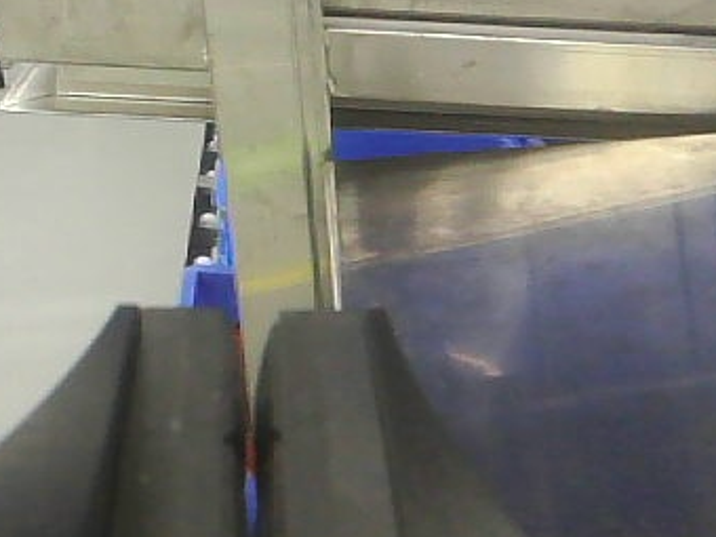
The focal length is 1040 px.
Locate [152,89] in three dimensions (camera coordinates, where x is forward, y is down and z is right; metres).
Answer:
(0.606, -0.106, -0.121)

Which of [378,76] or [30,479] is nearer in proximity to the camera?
[30,479]

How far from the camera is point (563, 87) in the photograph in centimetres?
59.7

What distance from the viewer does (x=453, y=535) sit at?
0.267 ft

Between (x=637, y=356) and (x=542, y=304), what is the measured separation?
4.3 centimetres

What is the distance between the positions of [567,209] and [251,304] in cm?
18.5

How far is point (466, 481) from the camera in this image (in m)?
0.09

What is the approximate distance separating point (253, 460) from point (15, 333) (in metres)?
1.87

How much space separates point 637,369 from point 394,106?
0.25 metres

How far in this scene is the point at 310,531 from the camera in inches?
3.23

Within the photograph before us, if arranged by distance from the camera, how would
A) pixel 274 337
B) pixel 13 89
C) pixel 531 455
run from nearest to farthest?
pixel 274 337 < pixel 531 455 < pixel 13 89

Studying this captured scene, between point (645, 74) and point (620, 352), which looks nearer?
point (620, 352)

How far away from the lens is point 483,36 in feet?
1.90

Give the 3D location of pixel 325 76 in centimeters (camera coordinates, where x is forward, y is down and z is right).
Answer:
(57.0, -10.5, -1.7)

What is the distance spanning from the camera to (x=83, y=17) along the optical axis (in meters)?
0.58

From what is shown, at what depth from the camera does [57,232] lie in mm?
2231

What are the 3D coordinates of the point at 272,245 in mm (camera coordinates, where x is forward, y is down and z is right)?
(601, -13, -49)

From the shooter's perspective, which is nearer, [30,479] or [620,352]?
[30,479]

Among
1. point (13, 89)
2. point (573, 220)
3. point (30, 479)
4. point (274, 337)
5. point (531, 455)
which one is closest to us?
point (30, 479)

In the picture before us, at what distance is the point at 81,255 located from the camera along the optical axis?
6.991 feet

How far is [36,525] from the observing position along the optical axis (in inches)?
2.94

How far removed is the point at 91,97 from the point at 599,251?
1.038 ft

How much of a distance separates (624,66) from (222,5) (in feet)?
0.74
